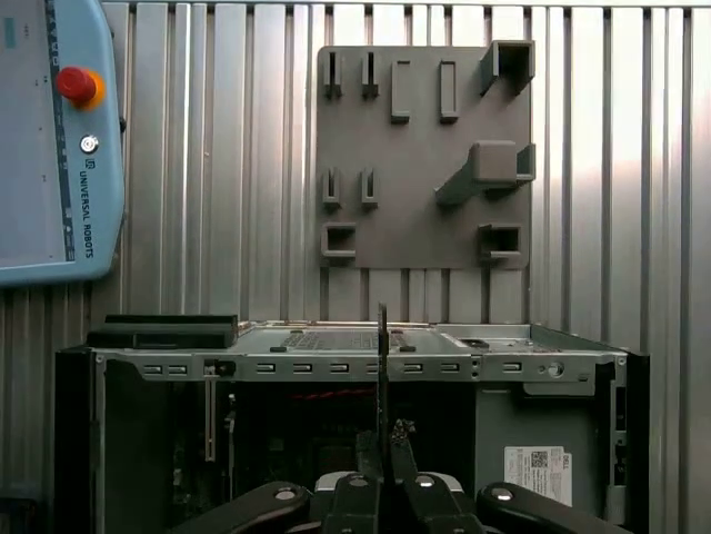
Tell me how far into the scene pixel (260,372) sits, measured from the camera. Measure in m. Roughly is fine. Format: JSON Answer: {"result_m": 0.26}
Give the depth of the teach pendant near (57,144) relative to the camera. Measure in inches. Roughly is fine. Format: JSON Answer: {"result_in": 16}
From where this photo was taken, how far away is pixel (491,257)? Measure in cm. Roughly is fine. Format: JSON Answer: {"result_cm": 40}
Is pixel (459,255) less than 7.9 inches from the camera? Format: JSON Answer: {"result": false}
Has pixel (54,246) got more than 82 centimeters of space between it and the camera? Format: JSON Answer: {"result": false}
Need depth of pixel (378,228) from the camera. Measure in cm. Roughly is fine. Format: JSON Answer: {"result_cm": 43}
